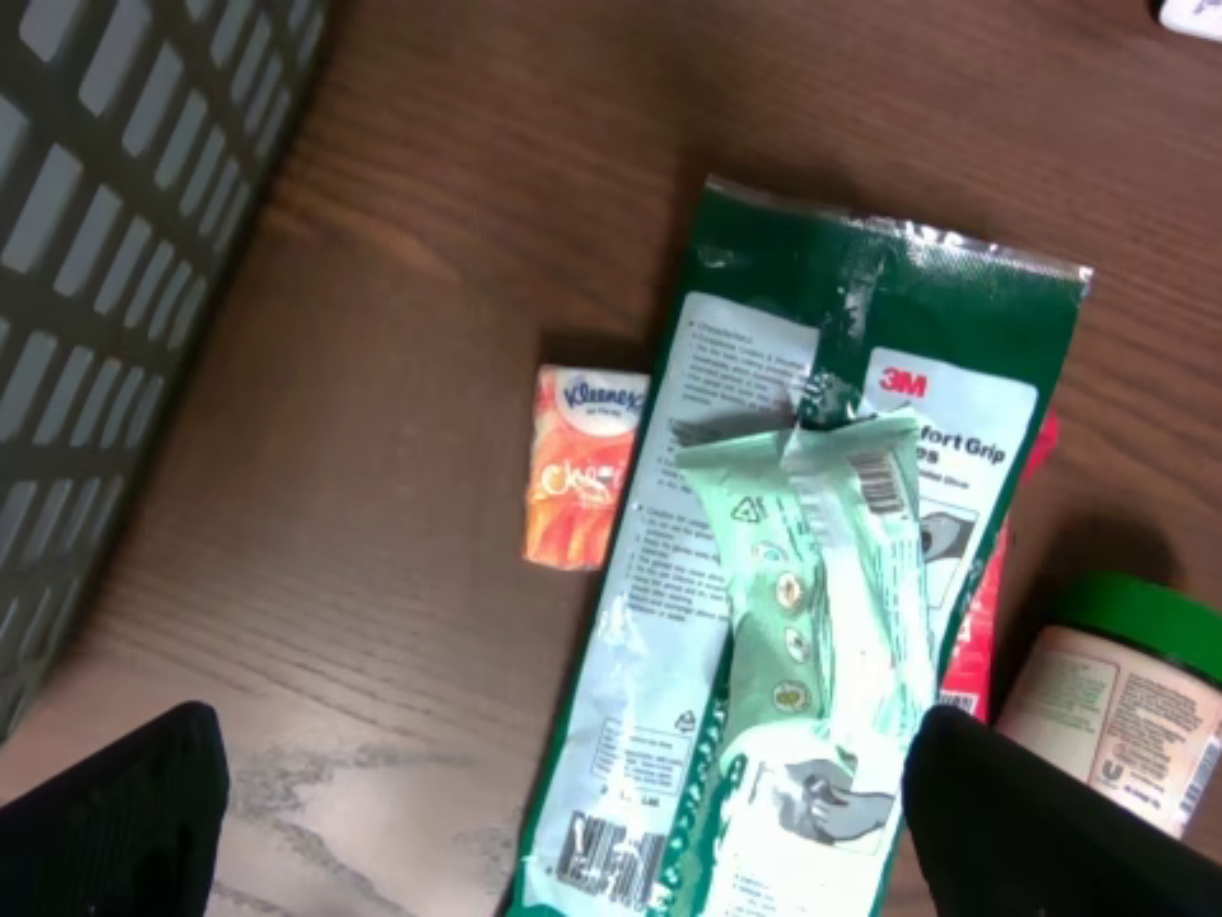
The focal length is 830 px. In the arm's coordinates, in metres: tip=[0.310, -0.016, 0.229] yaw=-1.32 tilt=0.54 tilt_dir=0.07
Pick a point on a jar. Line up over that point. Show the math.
Jar: pixel (1144, 663)
Going straight down, the gripper lands at: (493, 589)
Error right in the image ~ 0.228 m
Error up in the image ~ -0.022 m
Image right, in the arm's axes = (cos(yaw), sin(yaw)) = (cos(-1.32), sin(-1.32)) = (0.248, -0.969)
Image up, in the arm's axes = (-sin(yaw), cos(yaw)) = (0.969, 0.248)
Move = error right * image right + error up * image up = 0.228 * (0.248, -0.969) + (-0.022) * (0.969, 0.248) = (0.035, -0.226) m
Goal = tip + move = (0.310, -0.016) + (0.035, -0.226) = (0.345, -0.242) m
Length of the move = sqrt(0.035**2 + (-0.226)**2) = 0.229 m
Lined up before moving (within 0.02 m)? 0.229 >= 0.02, so no
